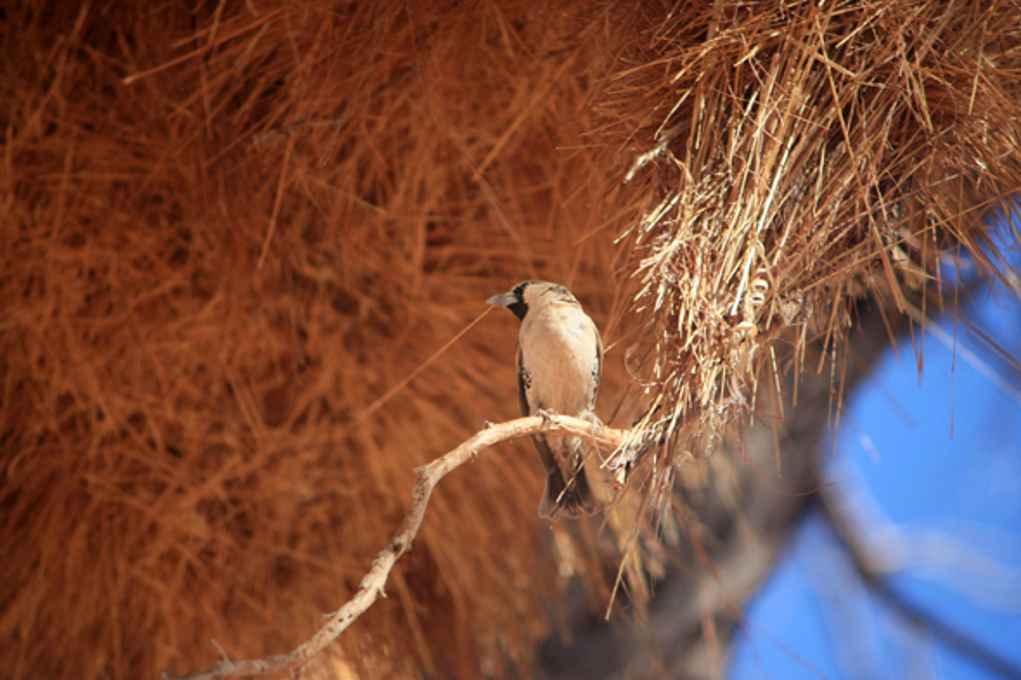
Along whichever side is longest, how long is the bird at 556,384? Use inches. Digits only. 5.1
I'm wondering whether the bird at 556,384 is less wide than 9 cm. yes
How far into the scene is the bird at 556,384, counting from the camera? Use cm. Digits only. 58.5
